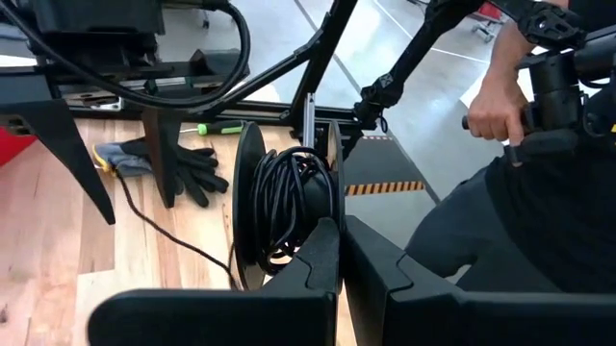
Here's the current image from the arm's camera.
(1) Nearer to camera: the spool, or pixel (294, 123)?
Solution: the spool
